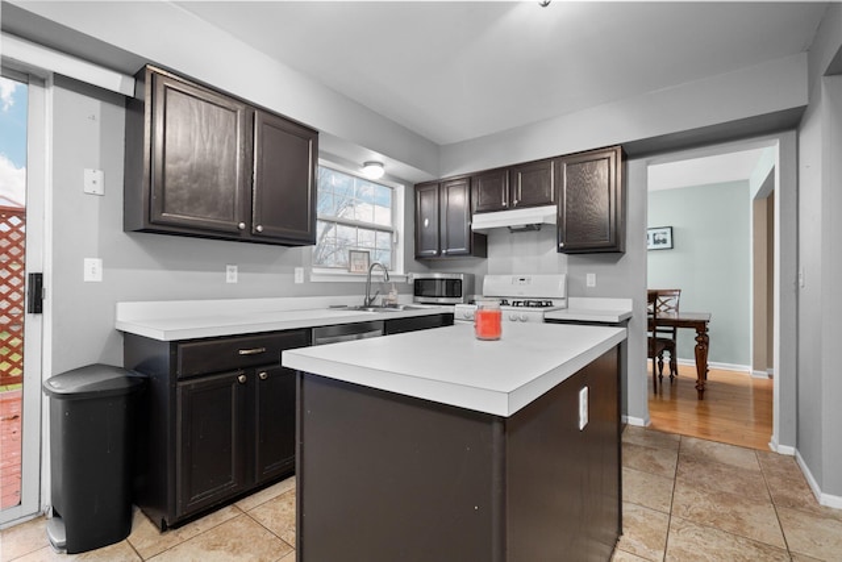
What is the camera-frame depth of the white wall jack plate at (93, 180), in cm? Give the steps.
Edges: (94, 169), (94, 195)
Real size parallel to the image plane ≈ 13.5 cm
Size in the image = 195 − 169 = 26 px
Focal length ≈ 390 px
Depth = focal length × real size / size in the image = 390 × 13.5 / 26 = 202.5 cm
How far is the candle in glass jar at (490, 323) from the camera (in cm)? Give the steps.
Edges: (488, 300), (488, 341)
Real size parallel to the image plane ≈ 14.1 cm
Size in the image = 341 − 300 = 41 px
Depth = focal length × real size / size in the image = 390 × 14.1 / 41 = 134.1 cm
